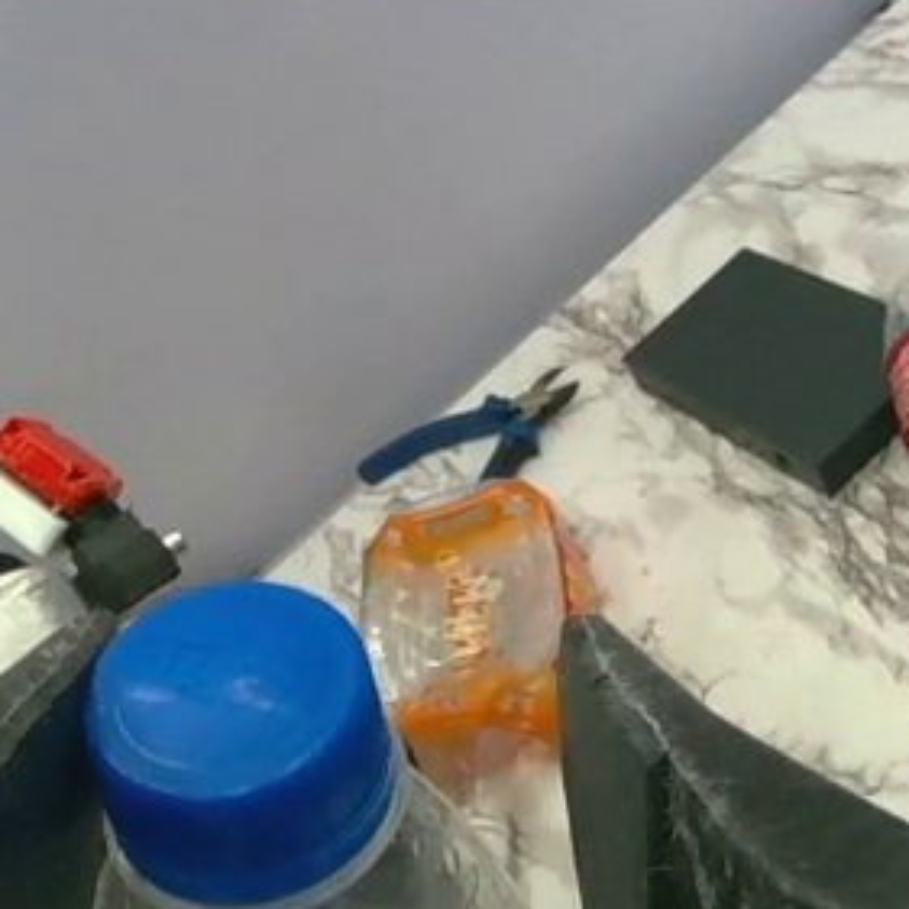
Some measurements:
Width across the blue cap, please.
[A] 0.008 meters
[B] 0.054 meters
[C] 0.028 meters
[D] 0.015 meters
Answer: C
